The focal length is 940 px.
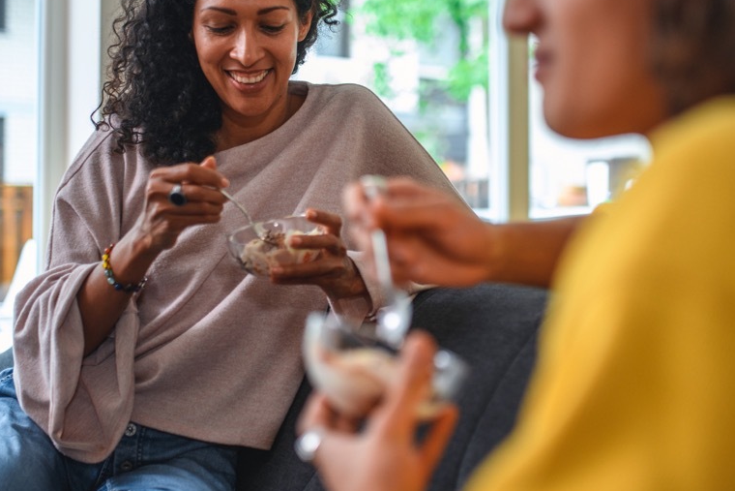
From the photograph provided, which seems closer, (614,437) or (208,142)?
(614,437)

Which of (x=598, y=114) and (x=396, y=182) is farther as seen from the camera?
(x=396, y=182)

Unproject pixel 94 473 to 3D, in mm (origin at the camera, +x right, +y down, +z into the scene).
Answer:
(-489, 407, 1718)

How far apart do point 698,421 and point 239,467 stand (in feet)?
4.84

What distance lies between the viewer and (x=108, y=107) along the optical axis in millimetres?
1994

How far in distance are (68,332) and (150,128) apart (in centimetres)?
46

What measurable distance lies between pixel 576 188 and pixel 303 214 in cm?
298

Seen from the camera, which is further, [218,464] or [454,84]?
[454,84]

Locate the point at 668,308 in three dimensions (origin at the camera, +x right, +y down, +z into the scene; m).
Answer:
(0.16, 0.03, 0.48)

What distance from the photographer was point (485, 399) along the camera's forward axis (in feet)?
4.64

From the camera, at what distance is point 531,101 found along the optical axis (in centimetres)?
435

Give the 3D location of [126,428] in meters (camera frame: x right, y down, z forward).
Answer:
(-0.43, 0.33, 1.70)

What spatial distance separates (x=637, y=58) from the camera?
0.70m

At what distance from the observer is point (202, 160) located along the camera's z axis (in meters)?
1.93

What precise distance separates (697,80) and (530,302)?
2.85 feet

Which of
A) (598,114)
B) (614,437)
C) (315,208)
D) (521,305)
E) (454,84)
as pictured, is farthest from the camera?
(454,84)

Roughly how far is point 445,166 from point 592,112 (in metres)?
4.24

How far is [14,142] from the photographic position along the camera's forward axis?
3325 millimetres

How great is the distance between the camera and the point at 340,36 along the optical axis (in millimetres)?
4831

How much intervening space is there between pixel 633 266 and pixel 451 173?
444cm

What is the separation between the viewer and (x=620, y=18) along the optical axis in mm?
695

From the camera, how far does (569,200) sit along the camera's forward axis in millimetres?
4601

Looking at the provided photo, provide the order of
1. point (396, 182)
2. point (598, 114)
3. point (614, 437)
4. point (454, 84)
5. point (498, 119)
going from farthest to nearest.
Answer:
1. point (454, 84)
2. point (498, 119)
3. point (396, 182)
4. point (598, 114)
5. point (614, 437)
